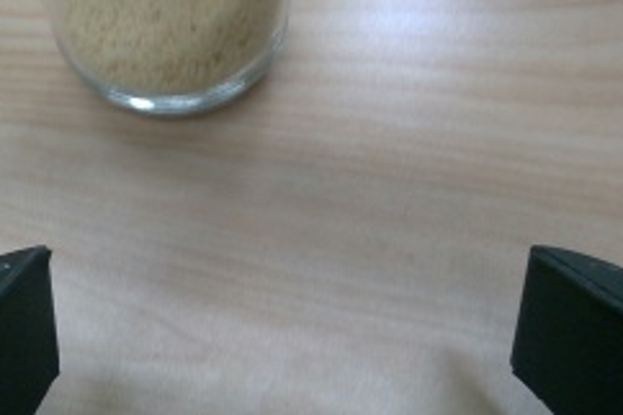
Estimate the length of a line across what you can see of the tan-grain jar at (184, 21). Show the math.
Physical size: about 5.6 cm
Endpoints: (52, 21), (287, 21)
Size in pixels = 287 - 52 = 235 px
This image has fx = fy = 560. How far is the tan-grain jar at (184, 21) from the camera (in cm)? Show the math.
Distance from the camera = focal length * physical size / size in pixels = 560 * 5.6 / 235 = 13.3 cm
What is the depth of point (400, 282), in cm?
12.0
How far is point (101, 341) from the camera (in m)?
0.114
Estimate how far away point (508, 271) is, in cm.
12.0
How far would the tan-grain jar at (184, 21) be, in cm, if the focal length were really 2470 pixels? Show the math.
Distance from the camera = focal length * physical size / size in pixels = 2470 * 5.6 / 235 = 58.9 cm
